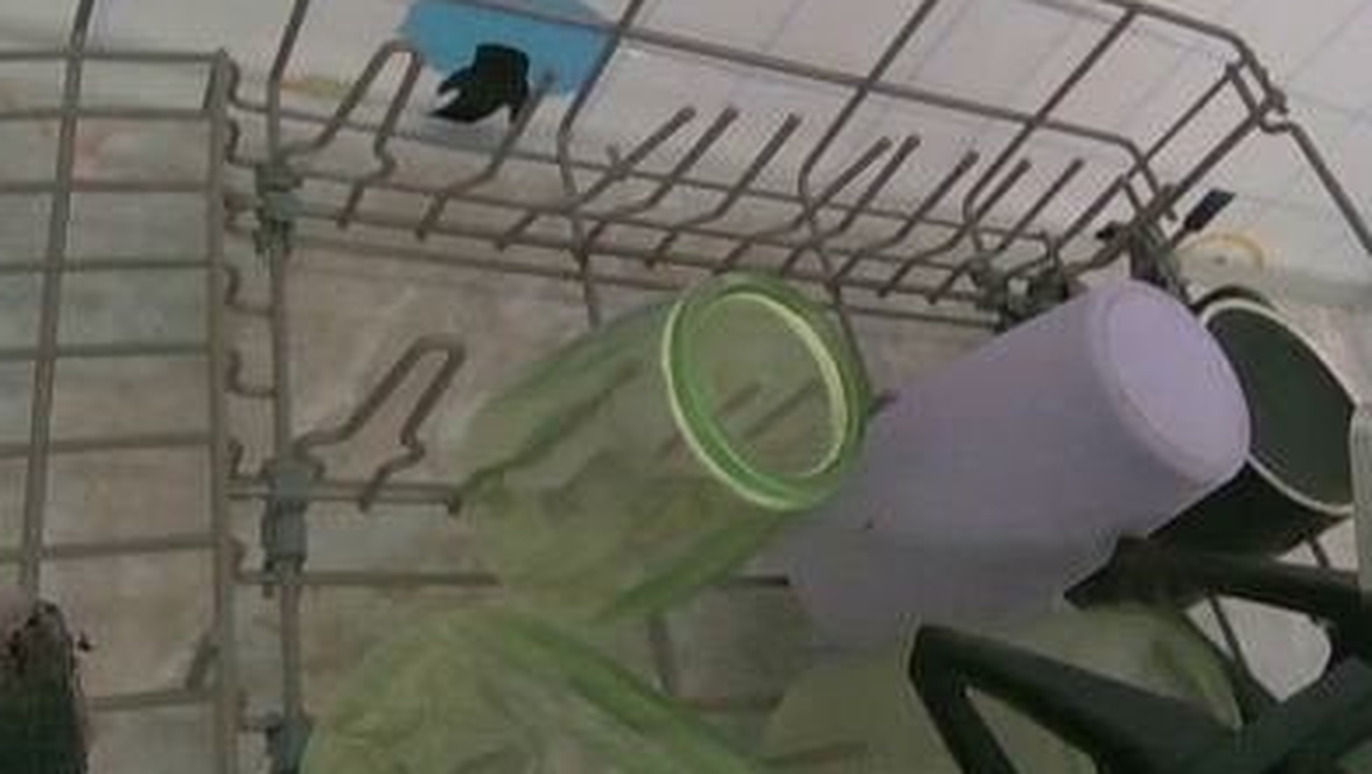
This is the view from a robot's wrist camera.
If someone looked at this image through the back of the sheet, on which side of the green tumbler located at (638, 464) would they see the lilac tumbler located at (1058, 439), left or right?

Left

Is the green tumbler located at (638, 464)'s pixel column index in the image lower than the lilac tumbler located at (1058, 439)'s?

Yes

